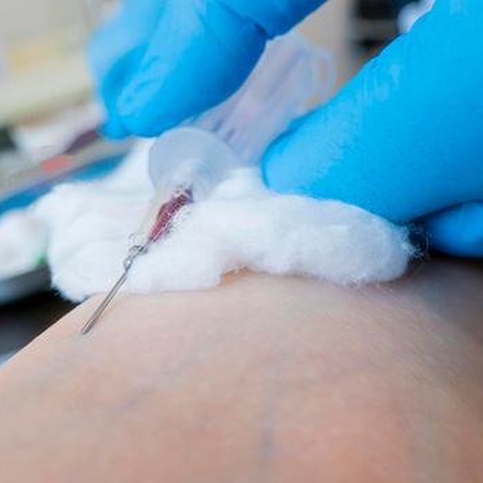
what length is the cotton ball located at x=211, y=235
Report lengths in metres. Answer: 0.070 metres.
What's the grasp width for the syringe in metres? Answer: 0.017 metres.
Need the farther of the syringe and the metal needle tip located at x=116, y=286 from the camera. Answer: The syringe.
